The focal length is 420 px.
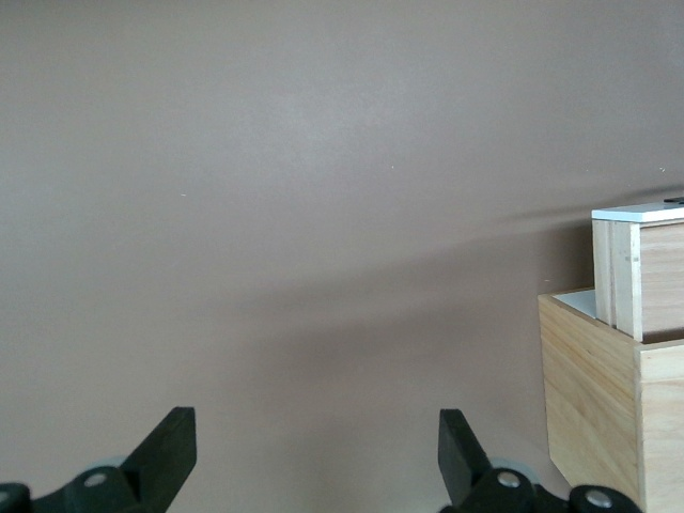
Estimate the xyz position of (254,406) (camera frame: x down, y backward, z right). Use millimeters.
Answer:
(213, -605, -132)

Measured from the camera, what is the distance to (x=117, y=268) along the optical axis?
0.566 meters

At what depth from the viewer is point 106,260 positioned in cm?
56.3

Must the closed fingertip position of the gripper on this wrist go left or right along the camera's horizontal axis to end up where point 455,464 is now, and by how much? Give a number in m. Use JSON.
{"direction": "right", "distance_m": 0.044}

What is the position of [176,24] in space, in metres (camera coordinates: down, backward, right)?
(-0.293, -0.507, -0.208)

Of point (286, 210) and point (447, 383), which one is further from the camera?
point (447, 383)

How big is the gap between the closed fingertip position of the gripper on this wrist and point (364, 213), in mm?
410

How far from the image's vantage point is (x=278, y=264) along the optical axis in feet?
1.854

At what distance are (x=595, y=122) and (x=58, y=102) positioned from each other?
692 millimetres

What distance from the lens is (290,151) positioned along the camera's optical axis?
537 mm

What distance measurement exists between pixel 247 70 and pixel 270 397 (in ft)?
1.465

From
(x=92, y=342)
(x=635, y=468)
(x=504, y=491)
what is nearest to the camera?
(x=504, y=491)

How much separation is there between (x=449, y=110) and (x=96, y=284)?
53.0cm

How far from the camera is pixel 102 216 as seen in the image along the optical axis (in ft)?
1.810

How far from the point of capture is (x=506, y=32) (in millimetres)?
512

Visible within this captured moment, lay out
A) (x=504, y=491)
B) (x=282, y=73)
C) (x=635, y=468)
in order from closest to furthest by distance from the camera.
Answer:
1. (x=504, y=491)
2. (x=635, y=468)
3. (x=282, y=73)

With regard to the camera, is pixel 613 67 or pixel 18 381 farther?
pixel 18 381

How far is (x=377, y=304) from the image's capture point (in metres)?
0.576

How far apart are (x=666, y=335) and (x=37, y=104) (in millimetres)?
784

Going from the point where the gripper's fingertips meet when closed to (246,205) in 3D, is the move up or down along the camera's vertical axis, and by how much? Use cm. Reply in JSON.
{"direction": "up", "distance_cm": 13.6}

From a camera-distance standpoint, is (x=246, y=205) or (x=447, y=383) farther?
(x=447, y=383)

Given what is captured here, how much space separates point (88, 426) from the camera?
610mm

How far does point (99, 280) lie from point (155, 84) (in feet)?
0.896

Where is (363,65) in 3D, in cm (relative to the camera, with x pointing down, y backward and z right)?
(-24.5, -51.8, 2.3)

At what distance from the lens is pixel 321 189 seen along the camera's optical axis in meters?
0.546

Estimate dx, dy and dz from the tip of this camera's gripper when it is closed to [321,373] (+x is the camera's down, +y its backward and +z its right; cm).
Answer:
(9.9, -43.1, -2.4)

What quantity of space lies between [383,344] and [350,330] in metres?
0.051
